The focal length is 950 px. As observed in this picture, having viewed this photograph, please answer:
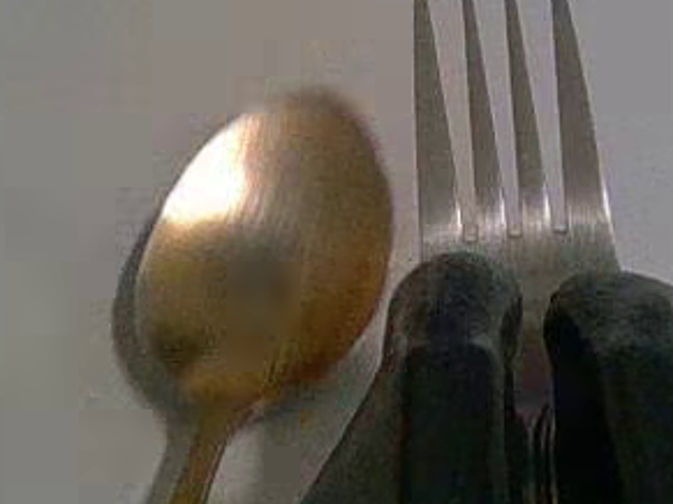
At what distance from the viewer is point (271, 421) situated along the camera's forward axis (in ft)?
0.459

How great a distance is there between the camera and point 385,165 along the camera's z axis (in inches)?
6.42

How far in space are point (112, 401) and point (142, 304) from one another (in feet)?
0.050

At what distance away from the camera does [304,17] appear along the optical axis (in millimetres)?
201

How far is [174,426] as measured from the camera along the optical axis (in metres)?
0.143

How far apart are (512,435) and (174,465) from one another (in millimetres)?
77

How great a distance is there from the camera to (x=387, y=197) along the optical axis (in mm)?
158

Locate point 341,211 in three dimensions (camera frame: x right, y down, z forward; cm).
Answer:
(0.1, -0.7, 15.5)

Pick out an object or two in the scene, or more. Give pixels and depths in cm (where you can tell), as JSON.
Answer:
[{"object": "gold-coloured spoon", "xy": [250, 273], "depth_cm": 14.6}, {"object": "silver fork", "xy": [530, 179]}]

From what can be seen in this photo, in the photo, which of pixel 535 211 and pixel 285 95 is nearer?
pixel 535 211

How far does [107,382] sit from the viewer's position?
0.149m

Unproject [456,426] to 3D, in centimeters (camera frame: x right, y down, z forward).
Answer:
(0.9, 1.3, 7.0)

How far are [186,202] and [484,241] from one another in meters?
0.050

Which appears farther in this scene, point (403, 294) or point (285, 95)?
point (285, 95)

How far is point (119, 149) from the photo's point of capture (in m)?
0.180

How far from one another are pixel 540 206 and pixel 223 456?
62 millimetres

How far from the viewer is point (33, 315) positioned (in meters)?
0.158

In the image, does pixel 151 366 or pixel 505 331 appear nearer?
pixel 505 331
